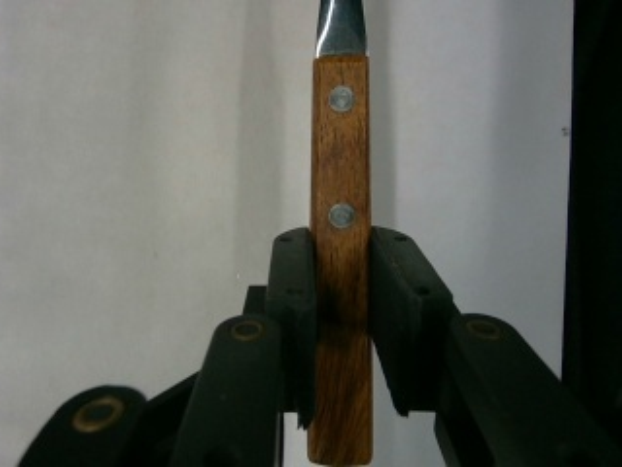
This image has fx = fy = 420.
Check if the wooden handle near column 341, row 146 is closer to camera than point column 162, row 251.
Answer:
Yes.
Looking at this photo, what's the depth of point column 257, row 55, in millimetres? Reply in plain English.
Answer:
Point column 257, row 55 has a depth from the camera of 149 mm.
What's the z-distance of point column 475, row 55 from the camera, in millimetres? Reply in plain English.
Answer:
Relative to the camera, point column 475, row 55 sits at a depth of 149 mm.
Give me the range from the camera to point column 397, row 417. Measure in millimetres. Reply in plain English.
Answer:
Looking through the camera, point column 397, row 417 is about 145 mm away.
